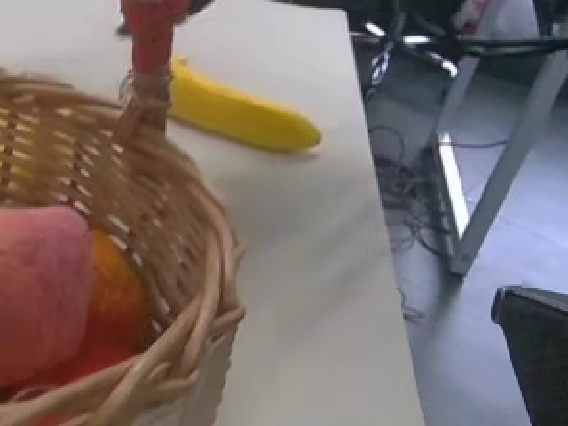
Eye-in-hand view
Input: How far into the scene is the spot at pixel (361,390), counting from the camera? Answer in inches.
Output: It's about 13.7 in away.
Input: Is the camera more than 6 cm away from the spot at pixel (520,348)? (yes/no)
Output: yes
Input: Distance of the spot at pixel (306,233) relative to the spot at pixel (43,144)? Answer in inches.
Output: Around 7.5 in, point to point.
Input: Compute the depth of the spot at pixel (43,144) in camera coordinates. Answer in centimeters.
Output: Estimated at 29.5 cm.
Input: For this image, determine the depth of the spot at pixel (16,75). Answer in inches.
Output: Somewhere near 11.1 in.
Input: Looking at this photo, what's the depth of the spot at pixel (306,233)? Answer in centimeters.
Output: Close to 44.7 cm.
